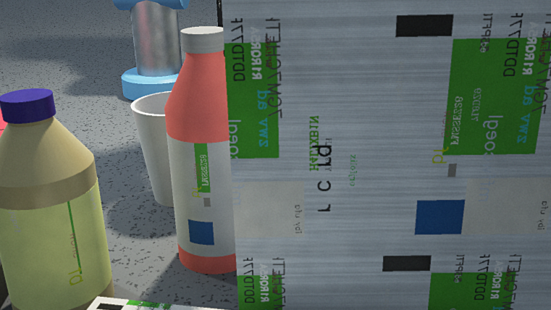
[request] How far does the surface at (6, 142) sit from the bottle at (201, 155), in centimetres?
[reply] 12.0
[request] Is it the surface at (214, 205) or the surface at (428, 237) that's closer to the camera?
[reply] surface at (428, 237)
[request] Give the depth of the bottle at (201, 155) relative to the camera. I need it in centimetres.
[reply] 38.1
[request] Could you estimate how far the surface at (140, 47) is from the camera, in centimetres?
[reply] 81.7
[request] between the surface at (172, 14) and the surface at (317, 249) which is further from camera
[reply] surface at (172, 14)
